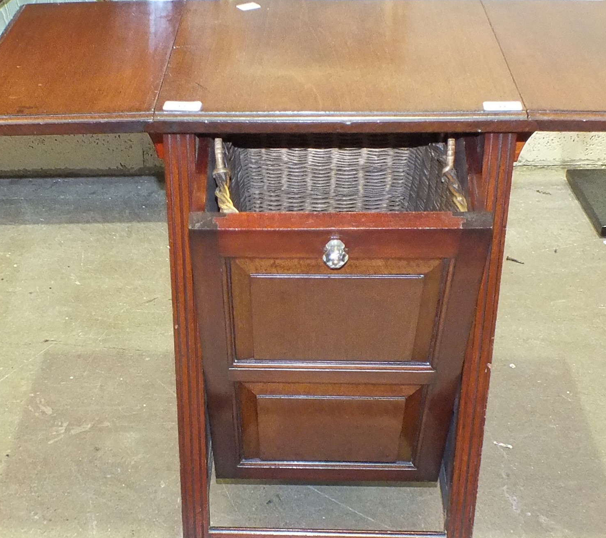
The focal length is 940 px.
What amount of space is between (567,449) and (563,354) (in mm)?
328

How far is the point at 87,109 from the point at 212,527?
2.35 ft

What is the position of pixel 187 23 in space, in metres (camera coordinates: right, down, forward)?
(-0.19, -0.41, 1.59)

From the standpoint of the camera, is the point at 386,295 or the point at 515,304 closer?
the point at 386,295

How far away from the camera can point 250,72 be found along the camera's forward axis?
4.60 feet

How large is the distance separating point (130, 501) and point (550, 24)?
1.16m

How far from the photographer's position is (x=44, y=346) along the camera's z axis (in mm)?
2244

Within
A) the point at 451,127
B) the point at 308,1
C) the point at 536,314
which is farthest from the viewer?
the point at 536,314

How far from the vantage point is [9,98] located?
1.33 m

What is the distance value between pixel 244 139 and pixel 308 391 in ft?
1.70

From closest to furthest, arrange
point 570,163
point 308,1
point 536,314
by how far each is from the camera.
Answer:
point 308,1, point 536,314, point 570,163

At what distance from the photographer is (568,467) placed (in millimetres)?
1876

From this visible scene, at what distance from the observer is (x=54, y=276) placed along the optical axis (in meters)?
2.51

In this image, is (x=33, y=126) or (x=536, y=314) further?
(x=536, y=314)

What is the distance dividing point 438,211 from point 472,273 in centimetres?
13

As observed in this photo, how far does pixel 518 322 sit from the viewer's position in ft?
7.57

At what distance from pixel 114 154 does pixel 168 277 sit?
2.28ft

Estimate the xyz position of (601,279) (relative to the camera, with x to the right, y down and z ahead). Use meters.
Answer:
(0.79, 0.03, 2.48)

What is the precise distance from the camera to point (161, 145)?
4.35 feet

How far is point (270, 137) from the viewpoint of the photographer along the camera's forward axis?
1719 millimetres

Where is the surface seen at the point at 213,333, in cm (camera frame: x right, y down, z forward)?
(-13, 9, 133)

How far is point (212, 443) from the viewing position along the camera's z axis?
153 centimetres

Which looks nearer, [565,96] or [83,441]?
[565,96]
